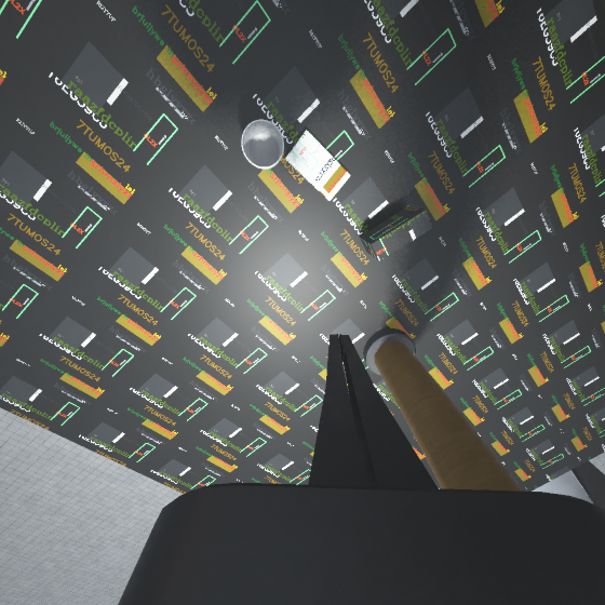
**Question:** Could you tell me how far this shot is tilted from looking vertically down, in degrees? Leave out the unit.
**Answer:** 25

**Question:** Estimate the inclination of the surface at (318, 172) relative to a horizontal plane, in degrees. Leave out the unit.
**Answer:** 0

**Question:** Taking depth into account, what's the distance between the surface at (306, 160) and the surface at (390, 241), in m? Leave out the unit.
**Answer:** 0.15

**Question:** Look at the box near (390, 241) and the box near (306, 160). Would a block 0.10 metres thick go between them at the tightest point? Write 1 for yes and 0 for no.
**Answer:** 0

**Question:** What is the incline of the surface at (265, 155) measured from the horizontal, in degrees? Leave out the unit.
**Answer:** 0

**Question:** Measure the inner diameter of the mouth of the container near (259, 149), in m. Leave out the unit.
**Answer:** 0.04

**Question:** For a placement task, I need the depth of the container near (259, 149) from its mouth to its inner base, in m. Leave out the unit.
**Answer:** 0.06

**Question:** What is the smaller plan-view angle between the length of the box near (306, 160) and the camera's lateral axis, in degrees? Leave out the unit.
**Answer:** 41

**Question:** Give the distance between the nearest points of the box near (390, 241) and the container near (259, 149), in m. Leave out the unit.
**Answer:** 0.15

